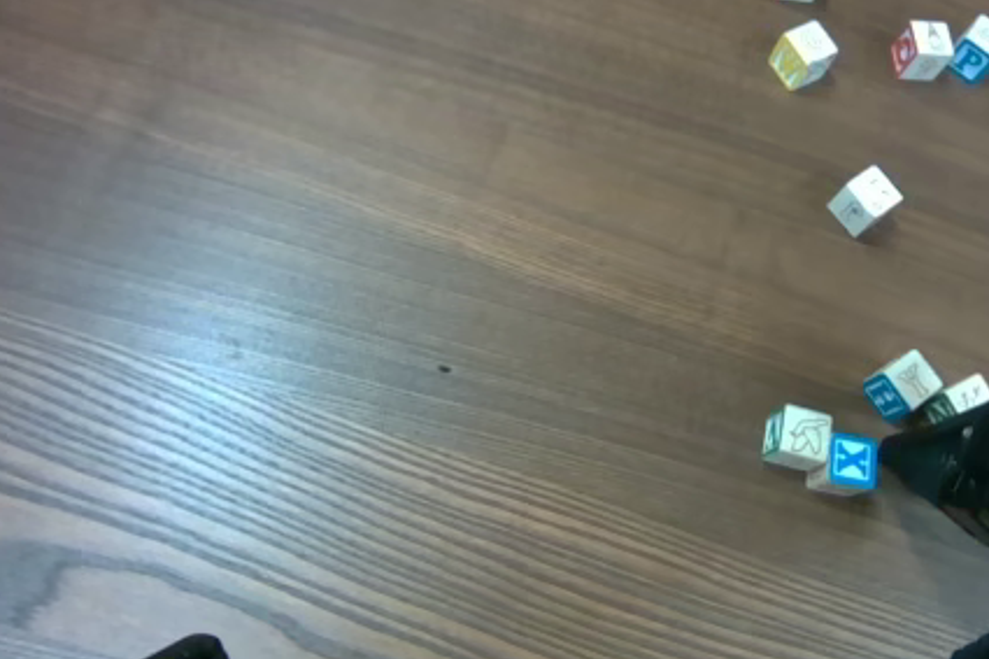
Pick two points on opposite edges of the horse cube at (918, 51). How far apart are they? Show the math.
Real size ≈ 4.2 cm
Endpoints: (892, 51), (952, 51)
Size in pixels = 952 − 892 = 60 px
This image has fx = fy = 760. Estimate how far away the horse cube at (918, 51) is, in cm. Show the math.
Distance = focal length × real size / size in pixels = 760 × 4.2 / 60 = 53.2 cm
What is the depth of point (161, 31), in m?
0.471
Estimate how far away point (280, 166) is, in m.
0.460
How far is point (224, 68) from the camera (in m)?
0.472
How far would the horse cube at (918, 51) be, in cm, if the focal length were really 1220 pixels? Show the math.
Distance = focal length × real size / size in pixels = 1220 × 4.2 / 60 = 85.4 cm
